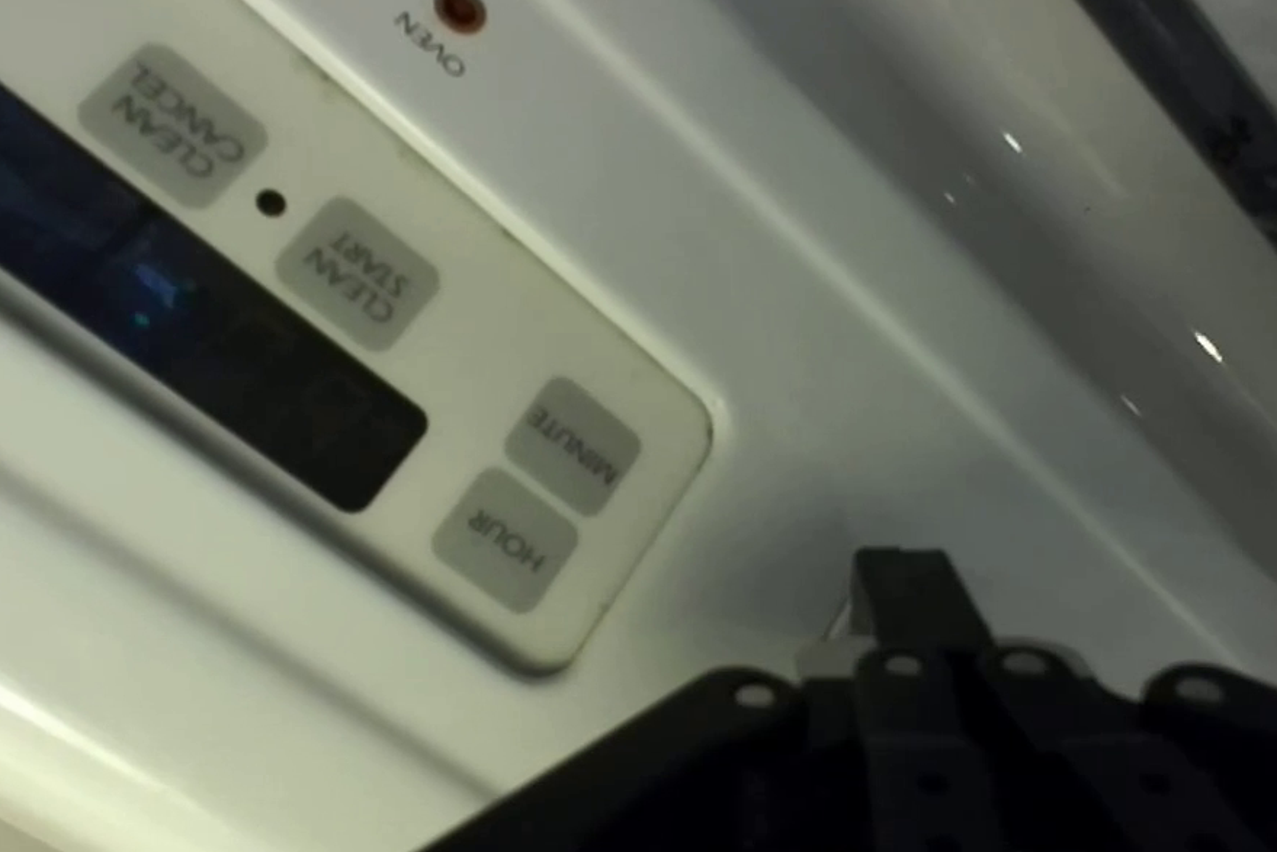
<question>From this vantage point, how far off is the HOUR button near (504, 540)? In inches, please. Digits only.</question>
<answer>6.3</answer>
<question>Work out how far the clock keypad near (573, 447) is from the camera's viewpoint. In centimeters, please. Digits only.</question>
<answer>16.5</answer>
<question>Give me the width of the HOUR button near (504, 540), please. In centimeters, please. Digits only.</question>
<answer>1.8</answer>
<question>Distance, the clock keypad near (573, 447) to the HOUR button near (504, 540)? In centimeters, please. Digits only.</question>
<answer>1.8</answer>
